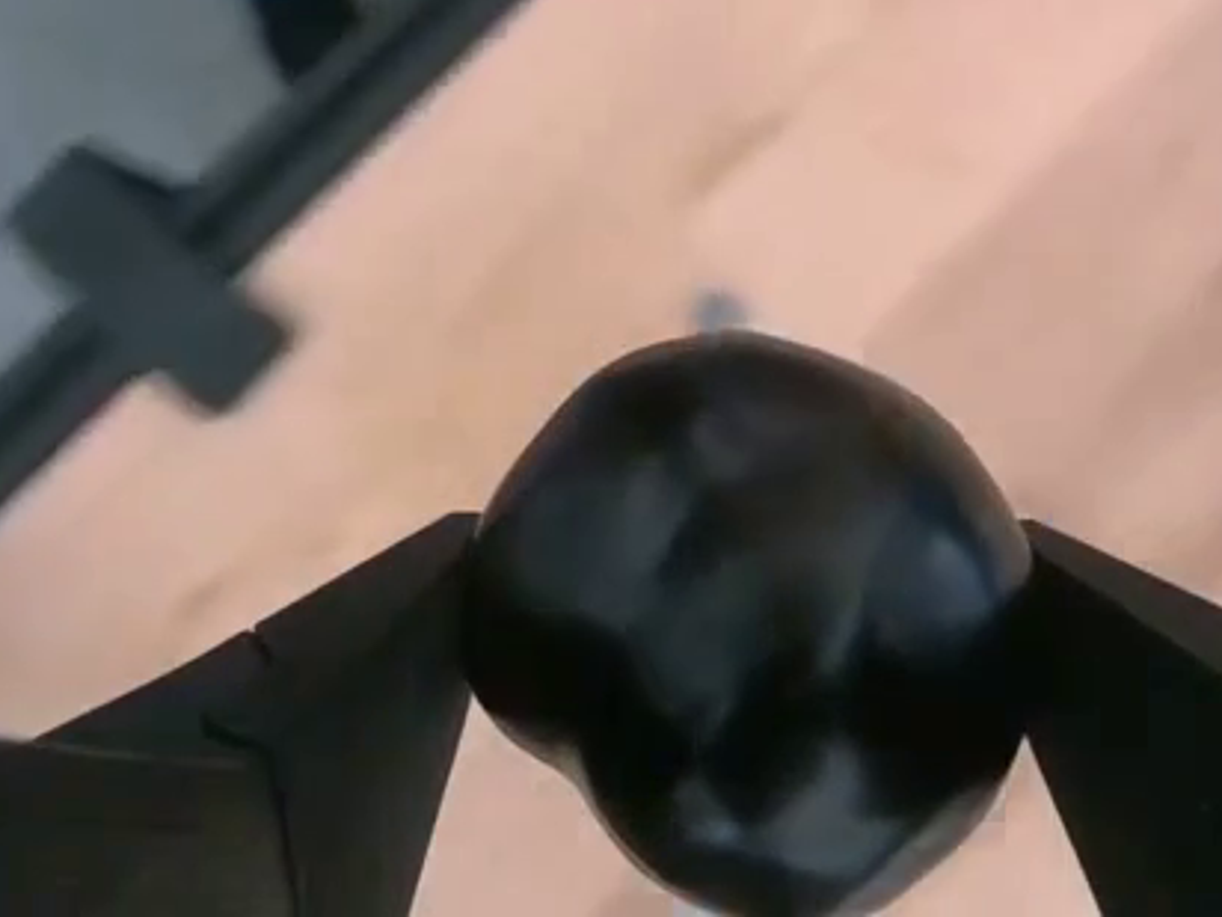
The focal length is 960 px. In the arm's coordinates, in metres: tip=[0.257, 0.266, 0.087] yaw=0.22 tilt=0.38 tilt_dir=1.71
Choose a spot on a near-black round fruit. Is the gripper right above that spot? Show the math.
Near-black round fruit: at (745, 612)
Spot straight below the gripper: (757, 553)
Error right in the picture ≈ -0.005 m
Error up in the picture ≈ -0.001 m
Picture right, in the arm's axes = (cos(yaw), sin(yaw)) = (cos(0.22), sin(0.22)) = (0.976, 0.218)
Picture up, in the arm's axes = (-sin(yaw), cos(yaw)) = (-0.218, 0.976)
Move = error right × picture right + error up × picture up = -0.005 × (0.976, 0.218) + (-0.001) × (-0.218, 0.976) = (-0.005, -0.002) m
New position = tip + move = (0.257, 0.266) + (-0.005, -0.002) = (0.252, 0.264) m
Distance to move = √((-0.005)² + (-0.002)²) = 0.005 m
Lined up (within 0.02 m)? 0.005 < 0.02, so yes
